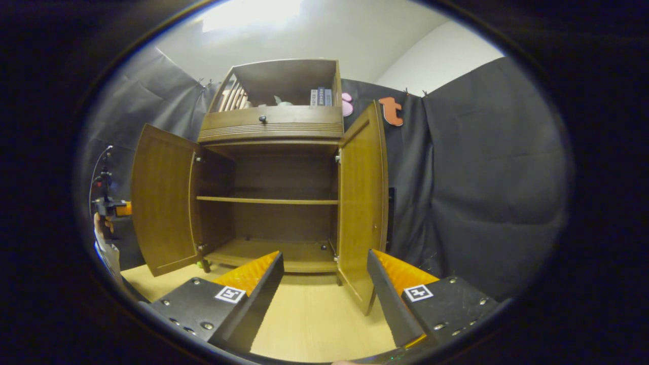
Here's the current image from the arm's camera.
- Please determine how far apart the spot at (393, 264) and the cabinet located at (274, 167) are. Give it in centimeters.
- 81.3 centimeters.
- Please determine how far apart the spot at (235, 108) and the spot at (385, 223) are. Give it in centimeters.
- 104.5 centimeters.
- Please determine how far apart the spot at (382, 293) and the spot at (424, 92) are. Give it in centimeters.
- 170.1 centimeters.
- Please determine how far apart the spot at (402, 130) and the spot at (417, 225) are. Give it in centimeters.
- 78.5 centimeters.
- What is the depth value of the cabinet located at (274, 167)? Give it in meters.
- 0.834 meters.
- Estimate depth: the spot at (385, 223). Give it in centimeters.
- 25.5 centimeters.
